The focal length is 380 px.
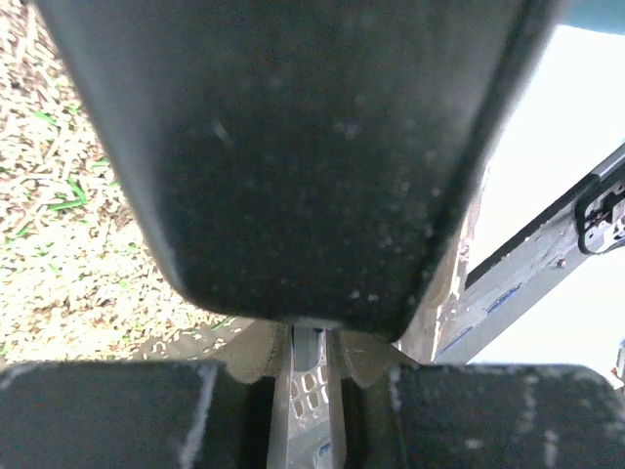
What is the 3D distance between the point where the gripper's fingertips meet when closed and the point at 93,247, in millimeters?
109

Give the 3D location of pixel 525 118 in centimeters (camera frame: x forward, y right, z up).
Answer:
(28.7, 15.9, 9.0)

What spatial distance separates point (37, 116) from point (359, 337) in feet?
0.453

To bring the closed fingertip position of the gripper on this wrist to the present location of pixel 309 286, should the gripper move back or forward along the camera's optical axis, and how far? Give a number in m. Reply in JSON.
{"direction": "back", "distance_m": 0.078}

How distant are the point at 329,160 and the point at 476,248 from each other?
1.057 ft

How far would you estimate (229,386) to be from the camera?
0.040 meters

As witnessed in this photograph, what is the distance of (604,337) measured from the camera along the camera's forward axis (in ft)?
2.070

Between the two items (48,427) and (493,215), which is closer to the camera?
(48,427)

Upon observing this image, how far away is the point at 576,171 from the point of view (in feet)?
1.170

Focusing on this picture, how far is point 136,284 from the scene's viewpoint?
204mm

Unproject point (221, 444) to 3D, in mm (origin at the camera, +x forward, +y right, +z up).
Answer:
(45, -11, -24)

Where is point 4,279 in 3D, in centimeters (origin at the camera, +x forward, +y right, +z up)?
(16.7, -13.8, -1.9)

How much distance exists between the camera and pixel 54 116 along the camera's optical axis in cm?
14.0

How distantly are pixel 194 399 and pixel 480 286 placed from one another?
1.257 ft

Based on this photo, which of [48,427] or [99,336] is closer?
[48,427]

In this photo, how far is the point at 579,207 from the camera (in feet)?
1.253

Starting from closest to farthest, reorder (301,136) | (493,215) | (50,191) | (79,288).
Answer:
1. (301,136)
2. (50,191)
3. (79,288)
4. (493,215)

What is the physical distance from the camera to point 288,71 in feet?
0.148

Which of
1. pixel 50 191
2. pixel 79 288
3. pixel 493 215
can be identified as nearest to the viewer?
pixel 50 191

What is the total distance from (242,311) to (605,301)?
64.9cm

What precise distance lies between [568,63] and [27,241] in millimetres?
356

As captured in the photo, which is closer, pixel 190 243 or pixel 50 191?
pixel 190 243

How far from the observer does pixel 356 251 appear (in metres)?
0.064

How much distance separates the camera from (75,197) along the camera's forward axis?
162 mm

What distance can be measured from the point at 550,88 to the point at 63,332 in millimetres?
355

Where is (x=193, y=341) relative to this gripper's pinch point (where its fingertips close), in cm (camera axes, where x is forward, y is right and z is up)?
(9.7, -7.7, -5.0)

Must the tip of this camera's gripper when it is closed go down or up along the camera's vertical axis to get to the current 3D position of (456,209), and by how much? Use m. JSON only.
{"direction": "up", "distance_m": 0.022}
